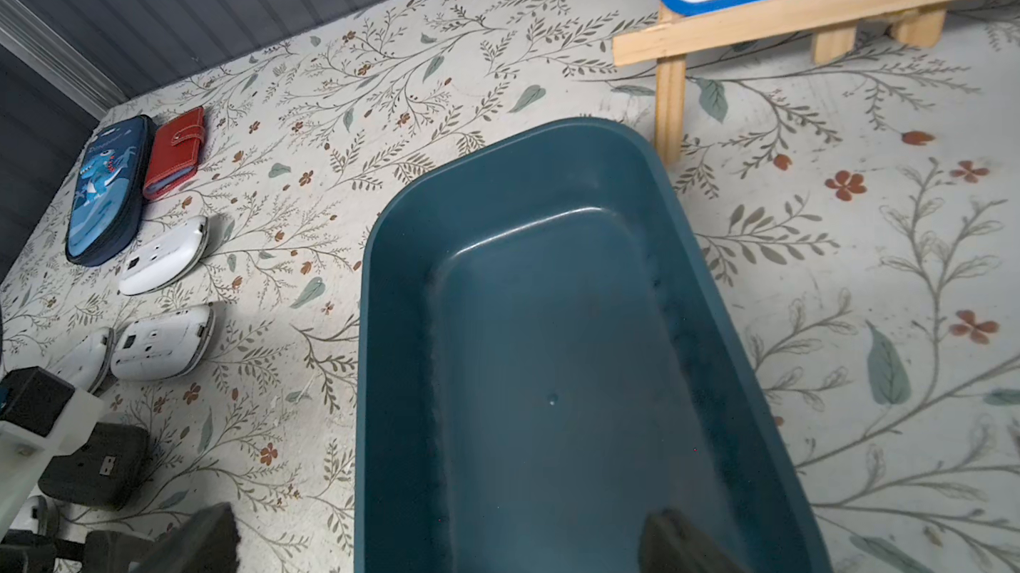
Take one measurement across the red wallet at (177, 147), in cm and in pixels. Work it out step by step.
Actual span ~ 10.6 cm
Edge pixels: (166, 193), (186, 112)
Apparent span = sqrt((186 - 166)**2 + (193 - 112)**2) = 83 px
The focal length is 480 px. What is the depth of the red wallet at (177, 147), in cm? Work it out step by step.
Depth = focal length * actual span / apparent span = 480 * 10.6 / 83 = 61.3 cm
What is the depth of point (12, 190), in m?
0.699
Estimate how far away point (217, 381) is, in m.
0.383
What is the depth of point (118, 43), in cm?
72.5
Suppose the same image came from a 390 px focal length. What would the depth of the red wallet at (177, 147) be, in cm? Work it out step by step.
Depth = focal length * actual span / apparent span = 390 * 10.6 / 83 = 49.8 cm
